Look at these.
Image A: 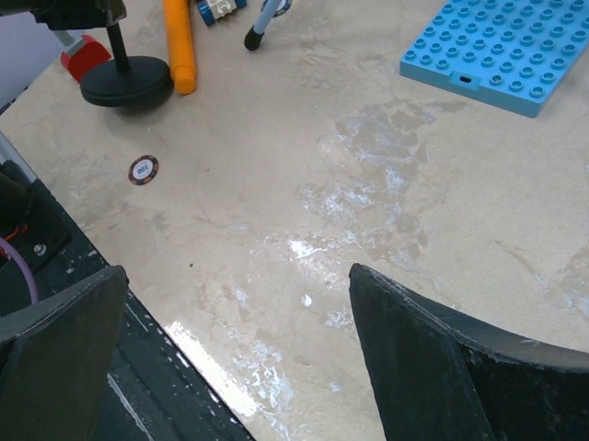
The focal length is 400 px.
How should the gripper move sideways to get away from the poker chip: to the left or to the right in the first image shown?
right
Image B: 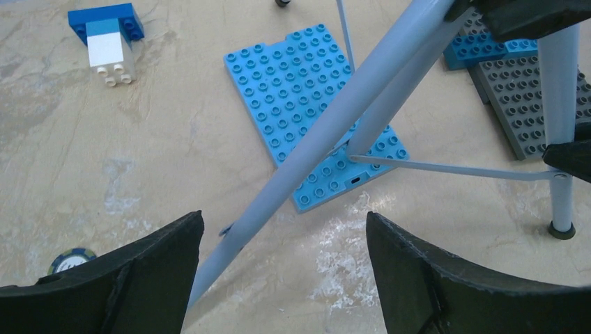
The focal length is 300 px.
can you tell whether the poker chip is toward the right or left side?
left
